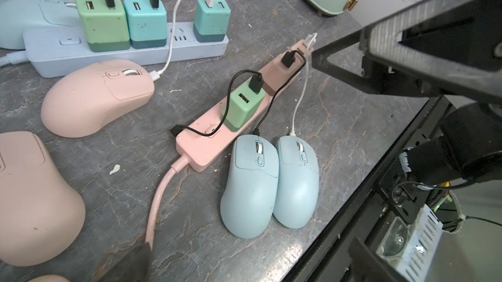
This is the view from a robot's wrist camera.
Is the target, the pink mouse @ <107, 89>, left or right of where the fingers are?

Left.

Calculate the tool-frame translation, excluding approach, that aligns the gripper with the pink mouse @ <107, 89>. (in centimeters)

The gripper should go 14.4 centimeters to the left and 2.6 centimeters up.

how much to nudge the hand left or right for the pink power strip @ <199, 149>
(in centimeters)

5.4 centimeters to the left.

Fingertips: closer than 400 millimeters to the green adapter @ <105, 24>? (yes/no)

yes

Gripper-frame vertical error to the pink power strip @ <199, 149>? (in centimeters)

The gripper should go 3.3 centimeters down.

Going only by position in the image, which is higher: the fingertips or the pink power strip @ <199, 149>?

The pink power strip @ <199, 149> is higher in the image.

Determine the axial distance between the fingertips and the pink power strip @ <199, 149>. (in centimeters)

Something like 13.8 centimeters.

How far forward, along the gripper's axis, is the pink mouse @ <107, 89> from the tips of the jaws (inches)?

Roughly 6.0 inches.

